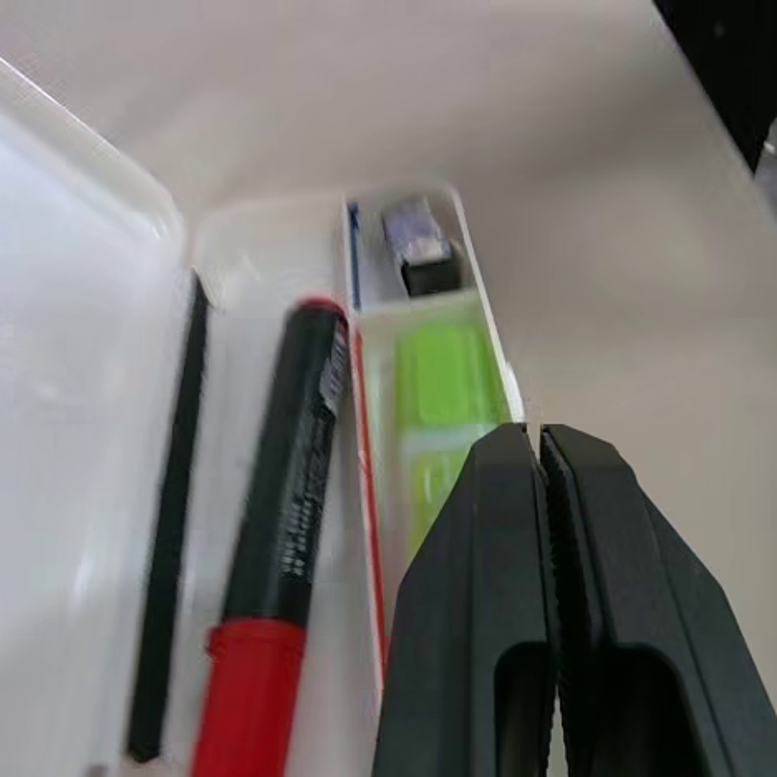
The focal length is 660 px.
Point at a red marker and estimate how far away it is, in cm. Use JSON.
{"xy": [260, 637], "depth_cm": 12.9}
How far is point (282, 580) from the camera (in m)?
0.137
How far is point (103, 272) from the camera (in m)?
0.180
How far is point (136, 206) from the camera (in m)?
0.203
